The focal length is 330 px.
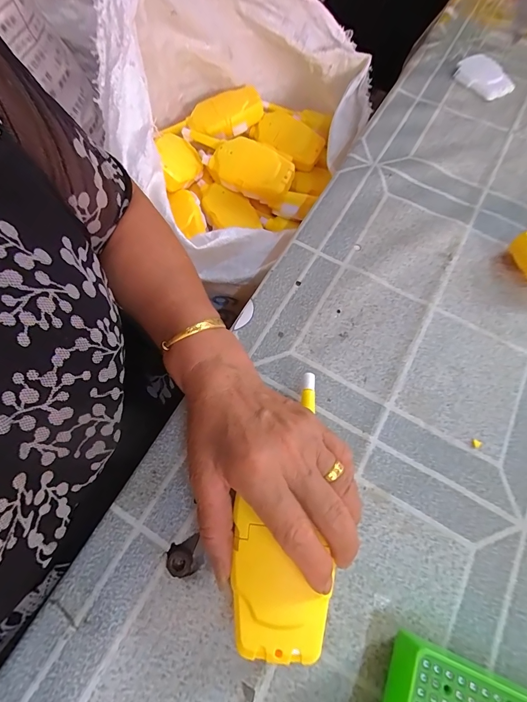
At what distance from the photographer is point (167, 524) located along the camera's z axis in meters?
0.23

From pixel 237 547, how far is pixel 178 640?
7.5 cm

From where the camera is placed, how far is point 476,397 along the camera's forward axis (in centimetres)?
26.1

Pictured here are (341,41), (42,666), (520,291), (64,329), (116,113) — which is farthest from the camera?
(341,41)

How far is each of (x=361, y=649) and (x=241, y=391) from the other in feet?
0.58

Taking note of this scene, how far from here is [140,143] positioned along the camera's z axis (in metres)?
0.35

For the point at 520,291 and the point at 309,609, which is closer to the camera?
the point at 309,609

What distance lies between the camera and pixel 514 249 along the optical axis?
0.946 ft

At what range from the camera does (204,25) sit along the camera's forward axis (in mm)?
387

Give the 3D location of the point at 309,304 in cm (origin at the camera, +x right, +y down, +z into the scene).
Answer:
(4.1, -4.2, 29.4)

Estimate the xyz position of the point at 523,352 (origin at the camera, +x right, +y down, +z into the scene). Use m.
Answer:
(0.215, 0.001, 0.272)

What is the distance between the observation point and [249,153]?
16.55 inches

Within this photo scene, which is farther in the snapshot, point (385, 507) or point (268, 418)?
point (385, 507)

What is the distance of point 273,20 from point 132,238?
13.68 inches

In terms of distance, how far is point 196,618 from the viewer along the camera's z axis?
211mm

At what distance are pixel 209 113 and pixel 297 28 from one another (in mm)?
147

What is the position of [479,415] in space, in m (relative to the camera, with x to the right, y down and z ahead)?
(0.168, 0.050, 0.256)

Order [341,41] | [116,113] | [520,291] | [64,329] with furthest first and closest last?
[341,41], [116,113], [520,291], [64,329]

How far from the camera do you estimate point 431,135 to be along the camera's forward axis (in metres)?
0.34

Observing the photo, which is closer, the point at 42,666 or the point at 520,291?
the point at 42,666

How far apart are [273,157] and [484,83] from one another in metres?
0.23

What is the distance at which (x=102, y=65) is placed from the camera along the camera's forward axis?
31.7cm

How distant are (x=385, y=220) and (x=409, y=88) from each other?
0.17 meters
